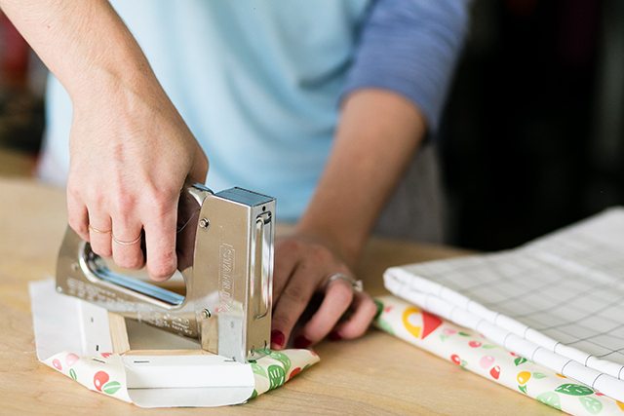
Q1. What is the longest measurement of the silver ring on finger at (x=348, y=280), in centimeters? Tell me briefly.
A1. 2.1 cm.

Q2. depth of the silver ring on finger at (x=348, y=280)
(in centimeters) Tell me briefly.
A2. Around 79.3 cm.

